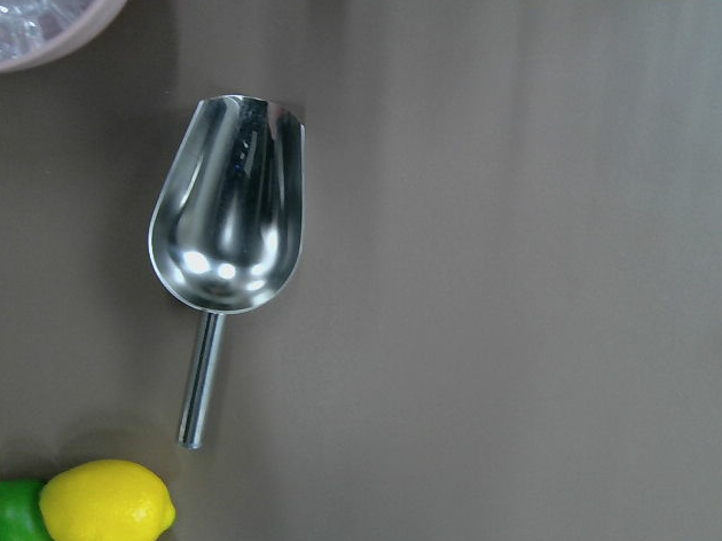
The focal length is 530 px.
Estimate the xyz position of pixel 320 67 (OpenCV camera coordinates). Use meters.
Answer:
(-0.028, -0.142, 0.370)

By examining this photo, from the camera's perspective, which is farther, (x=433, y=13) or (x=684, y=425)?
(x=684, y=425)

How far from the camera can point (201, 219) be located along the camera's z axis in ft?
1.136

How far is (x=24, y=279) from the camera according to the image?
0.378 meters

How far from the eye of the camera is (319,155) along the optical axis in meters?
0.381

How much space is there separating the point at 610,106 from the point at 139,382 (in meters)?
0.410

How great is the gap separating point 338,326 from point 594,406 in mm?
227

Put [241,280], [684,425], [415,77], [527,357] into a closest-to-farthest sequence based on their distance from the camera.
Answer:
1. [241,280]
2. [415,77]
3. [527,357]
4. [684,425]

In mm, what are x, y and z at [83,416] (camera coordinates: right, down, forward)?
(-210, 111, 401)

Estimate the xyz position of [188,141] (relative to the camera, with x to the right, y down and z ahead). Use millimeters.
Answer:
(-115, -86, 353)

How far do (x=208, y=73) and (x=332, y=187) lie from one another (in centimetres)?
11.5

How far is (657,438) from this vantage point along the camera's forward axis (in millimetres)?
457

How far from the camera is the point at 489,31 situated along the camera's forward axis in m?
0.376

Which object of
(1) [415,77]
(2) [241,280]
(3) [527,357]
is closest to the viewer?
(2) [241,280]

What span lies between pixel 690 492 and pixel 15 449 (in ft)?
1.851

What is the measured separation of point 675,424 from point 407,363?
24.5 cm

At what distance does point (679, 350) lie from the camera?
0.442m

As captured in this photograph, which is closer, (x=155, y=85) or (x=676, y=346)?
(x=155, y=85)

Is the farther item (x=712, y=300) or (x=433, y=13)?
(x=712, y=300)

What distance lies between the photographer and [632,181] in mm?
409

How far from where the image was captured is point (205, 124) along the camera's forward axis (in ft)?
1.160

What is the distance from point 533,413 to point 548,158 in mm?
207

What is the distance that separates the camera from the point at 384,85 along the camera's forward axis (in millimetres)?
376
